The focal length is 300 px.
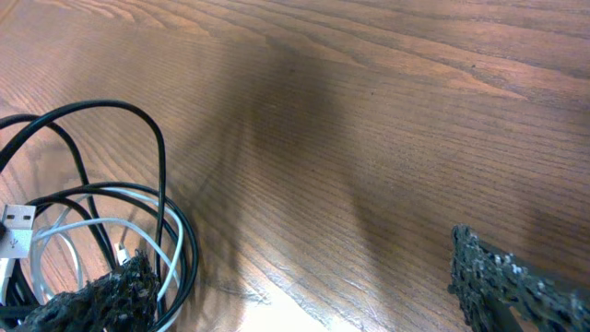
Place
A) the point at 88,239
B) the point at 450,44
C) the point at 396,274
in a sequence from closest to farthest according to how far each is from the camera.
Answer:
the point at 396,274, the point at 450,44, the point at 88,239

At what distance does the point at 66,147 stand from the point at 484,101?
1.412 ft

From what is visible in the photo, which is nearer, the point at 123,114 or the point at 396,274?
the point at 396,274

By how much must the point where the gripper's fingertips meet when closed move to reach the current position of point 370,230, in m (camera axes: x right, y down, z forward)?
(0.048, 0.005, 0.088)

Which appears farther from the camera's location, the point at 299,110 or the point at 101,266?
the point at 101,266

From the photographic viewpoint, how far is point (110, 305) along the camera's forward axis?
0.250ft

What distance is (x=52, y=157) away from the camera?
36.6cm

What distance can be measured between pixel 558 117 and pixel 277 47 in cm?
21.0

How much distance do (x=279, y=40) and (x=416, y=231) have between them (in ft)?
0.667

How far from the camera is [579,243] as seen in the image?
141mm

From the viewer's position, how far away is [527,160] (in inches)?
6.37

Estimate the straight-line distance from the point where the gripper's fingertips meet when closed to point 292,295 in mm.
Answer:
104

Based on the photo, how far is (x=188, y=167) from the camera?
264mm

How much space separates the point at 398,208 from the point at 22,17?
2.689ft

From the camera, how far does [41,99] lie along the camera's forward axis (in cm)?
43.6

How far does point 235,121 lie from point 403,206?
0.509 ft

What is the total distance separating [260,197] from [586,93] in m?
0.204

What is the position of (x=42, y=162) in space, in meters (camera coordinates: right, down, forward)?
(-0.311, -0.002, 0.370)

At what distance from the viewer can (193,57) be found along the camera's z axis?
12.65 inches

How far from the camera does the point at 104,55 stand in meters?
0.406

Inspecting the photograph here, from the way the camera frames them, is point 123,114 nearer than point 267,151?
No

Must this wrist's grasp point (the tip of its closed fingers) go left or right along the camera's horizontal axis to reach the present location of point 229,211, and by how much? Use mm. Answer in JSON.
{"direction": "left", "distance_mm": 48}

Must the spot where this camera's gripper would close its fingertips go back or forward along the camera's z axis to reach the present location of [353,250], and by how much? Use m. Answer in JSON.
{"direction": "forward", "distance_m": 0.087}

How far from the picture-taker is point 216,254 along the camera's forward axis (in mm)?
221

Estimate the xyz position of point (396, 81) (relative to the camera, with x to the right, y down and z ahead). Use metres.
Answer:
(0.074, -0.059, 0.211)

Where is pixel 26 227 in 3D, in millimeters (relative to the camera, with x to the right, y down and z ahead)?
(-133, 31, 148)

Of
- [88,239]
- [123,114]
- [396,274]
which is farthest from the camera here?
[123,114]
